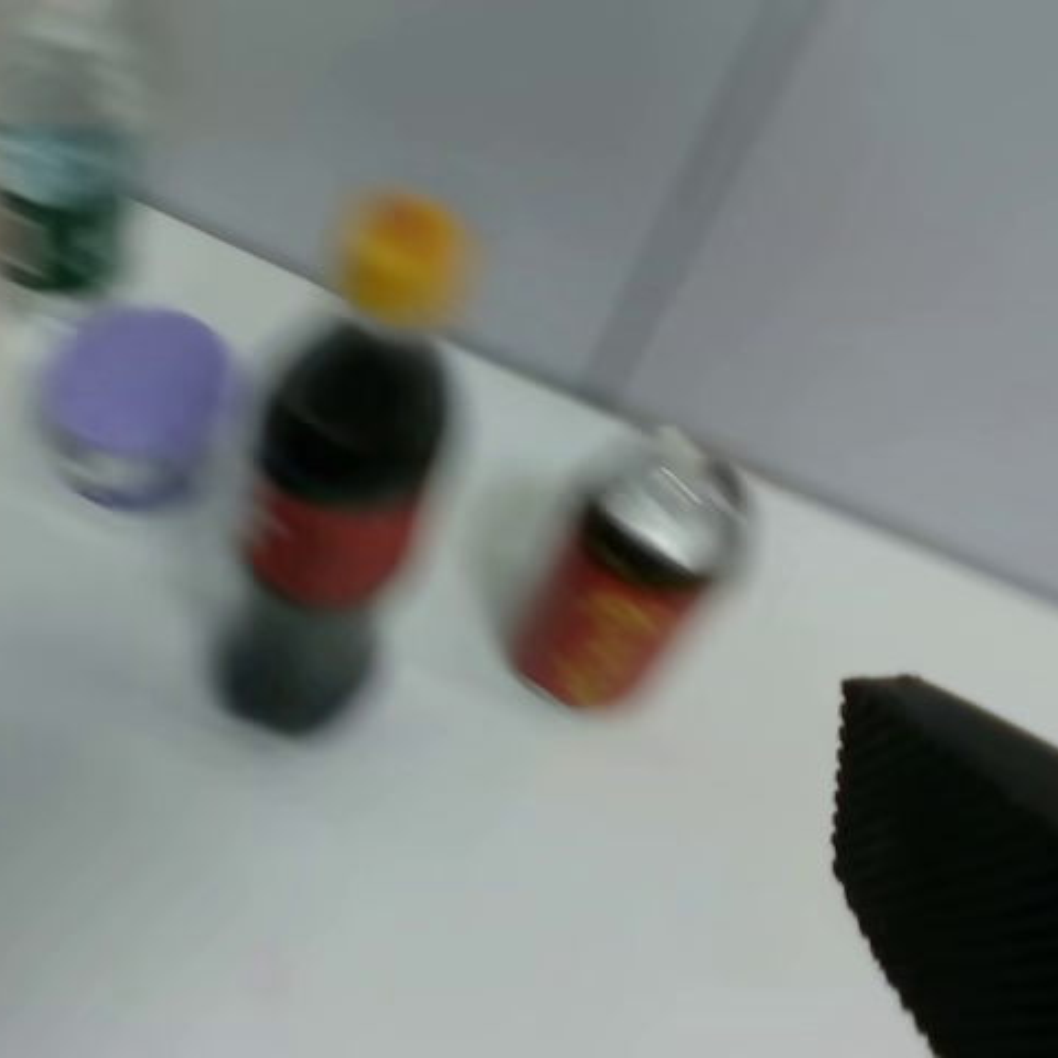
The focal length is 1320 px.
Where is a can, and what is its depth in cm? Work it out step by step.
Location: (655, 530)
Endpoints: (572, 530), (687, 619)
Size in the image = sqrt((687 - 572)**2 + (619 - 530)**2) = 145 px
True size ~ 5.2 cm
Depth = focal length * true size / size in the image = 1320 * 5.2 / 145 = 47.3 cm
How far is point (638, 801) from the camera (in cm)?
53.6
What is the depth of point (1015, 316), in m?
0.54
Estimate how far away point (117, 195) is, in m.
0.50
